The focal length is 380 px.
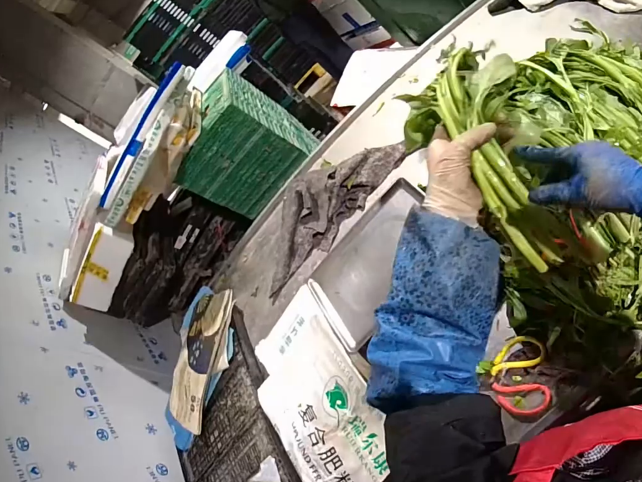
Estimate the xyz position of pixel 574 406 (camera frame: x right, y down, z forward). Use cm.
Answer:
(38.5, 25.8, 45.7)

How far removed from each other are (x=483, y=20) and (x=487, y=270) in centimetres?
114.3

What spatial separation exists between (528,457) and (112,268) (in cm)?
164.9

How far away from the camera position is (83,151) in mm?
2729

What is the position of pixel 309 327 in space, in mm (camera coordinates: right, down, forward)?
(-35, 231, 1017)

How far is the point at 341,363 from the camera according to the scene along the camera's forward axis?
0.848 meters

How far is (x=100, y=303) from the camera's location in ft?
5.087

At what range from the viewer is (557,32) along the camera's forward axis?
0.845 m

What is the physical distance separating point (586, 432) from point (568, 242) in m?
0.230

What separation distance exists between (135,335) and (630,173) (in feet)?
6.792

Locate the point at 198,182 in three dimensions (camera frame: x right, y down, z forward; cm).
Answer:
(-50.7, -23.8, 149.3)

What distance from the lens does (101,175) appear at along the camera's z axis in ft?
5.004

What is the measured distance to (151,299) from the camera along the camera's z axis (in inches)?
68.53

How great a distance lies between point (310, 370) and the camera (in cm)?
95.8

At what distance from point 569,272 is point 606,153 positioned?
1.033 ft

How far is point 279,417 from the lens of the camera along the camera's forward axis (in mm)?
925

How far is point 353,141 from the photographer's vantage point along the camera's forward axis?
4.150 feet

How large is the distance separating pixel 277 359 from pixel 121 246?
87.5 centimetres

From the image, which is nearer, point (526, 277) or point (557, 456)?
point (557, 456)
